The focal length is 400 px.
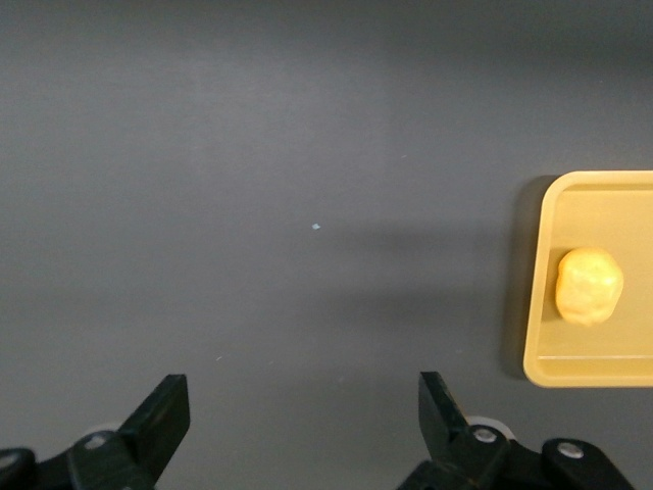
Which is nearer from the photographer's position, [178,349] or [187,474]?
[178,349]

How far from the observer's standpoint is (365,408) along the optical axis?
0.53 meters

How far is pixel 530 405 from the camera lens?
0.53 m

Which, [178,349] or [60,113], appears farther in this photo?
[178,349]

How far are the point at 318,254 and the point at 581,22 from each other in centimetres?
37.8

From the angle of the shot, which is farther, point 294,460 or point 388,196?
point 294,460

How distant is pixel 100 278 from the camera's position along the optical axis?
48.6cm

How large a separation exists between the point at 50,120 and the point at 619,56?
0.63 m

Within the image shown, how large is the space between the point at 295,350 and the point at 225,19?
1.282 feet

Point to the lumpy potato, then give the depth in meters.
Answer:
(590, 285), 0.433 meters

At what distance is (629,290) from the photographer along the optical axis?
0.48 meters

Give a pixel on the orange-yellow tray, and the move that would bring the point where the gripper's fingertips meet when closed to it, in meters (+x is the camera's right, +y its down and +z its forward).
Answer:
(602, 210), offset (0.331, -0.108, 0.296)

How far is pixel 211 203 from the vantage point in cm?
46.3

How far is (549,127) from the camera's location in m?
0.44

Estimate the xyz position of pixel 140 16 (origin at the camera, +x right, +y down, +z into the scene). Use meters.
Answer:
(-0.201, -0.247, 0.417)

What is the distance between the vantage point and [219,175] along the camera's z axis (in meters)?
0.46

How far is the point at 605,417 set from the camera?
0.53 metres

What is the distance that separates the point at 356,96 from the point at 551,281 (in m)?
0.32

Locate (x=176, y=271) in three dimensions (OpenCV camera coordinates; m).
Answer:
(-0.188, 0.026, 0.483)
